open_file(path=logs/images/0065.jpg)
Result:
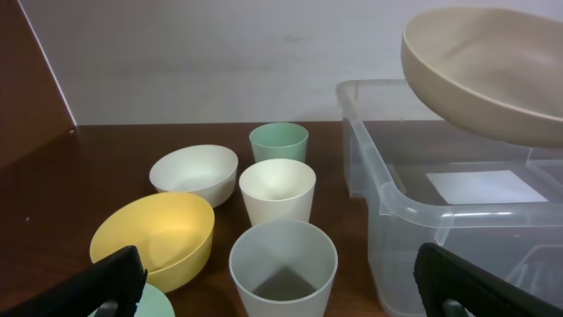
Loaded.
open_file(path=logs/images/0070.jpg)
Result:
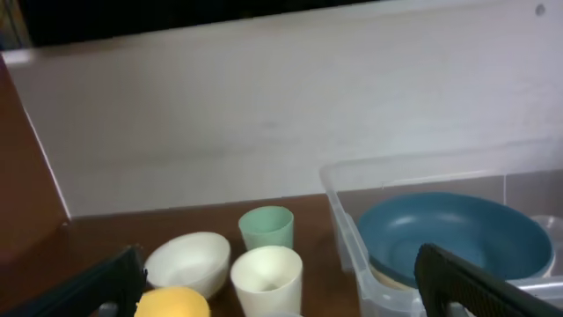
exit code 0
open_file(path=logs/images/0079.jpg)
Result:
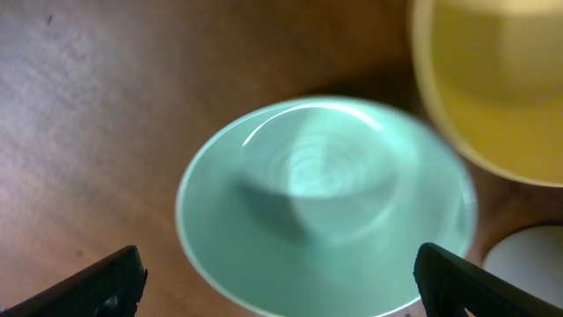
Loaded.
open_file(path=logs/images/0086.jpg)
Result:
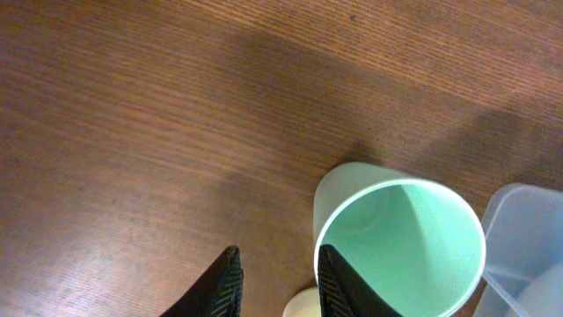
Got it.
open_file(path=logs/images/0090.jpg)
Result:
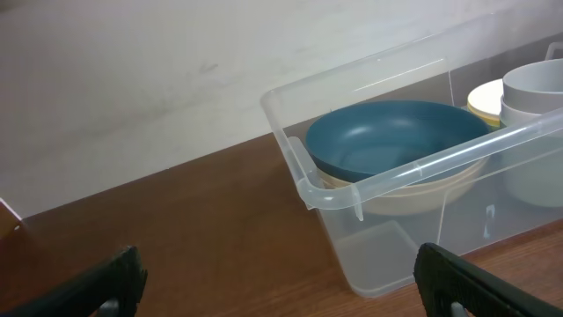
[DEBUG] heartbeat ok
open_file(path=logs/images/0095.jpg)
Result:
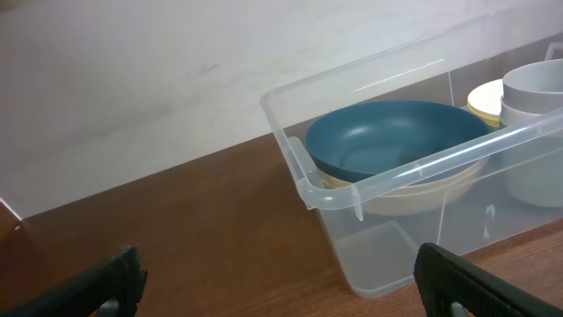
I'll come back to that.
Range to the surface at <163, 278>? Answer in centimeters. 35.1
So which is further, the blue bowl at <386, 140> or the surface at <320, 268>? blue bowl at <386, 140>
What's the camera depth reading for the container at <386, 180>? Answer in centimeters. 17.6
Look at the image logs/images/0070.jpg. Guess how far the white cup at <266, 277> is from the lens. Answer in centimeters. 34.8
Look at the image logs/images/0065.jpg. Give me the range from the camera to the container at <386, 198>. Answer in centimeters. 19.2
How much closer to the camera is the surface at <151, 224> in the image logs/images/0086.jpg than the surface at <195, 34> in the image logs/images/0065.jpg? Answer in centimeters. 35.1
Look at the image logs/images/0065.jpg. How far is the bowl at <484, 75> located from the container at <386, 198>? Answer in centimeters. 22.1
